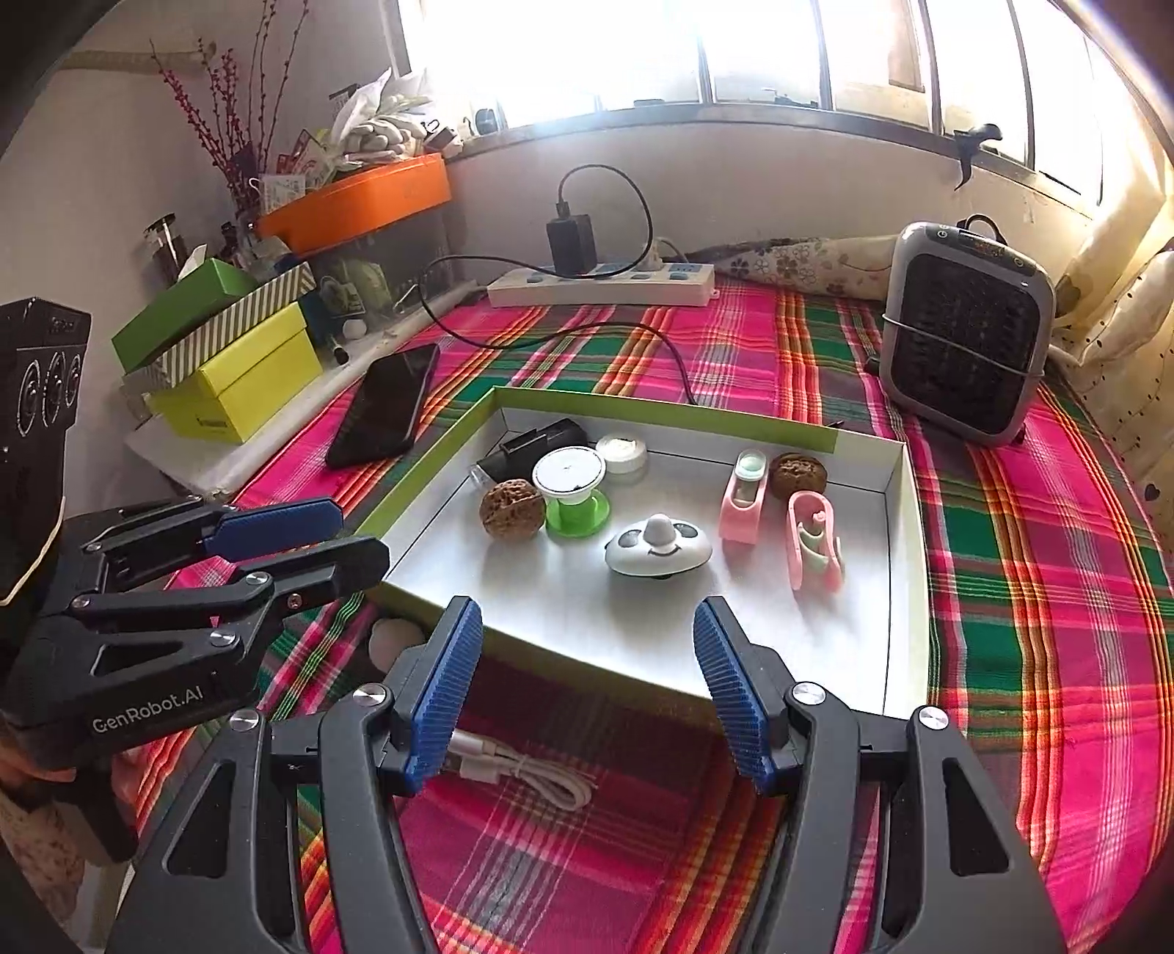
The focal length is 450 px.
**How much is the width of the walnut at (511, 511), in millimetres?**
32

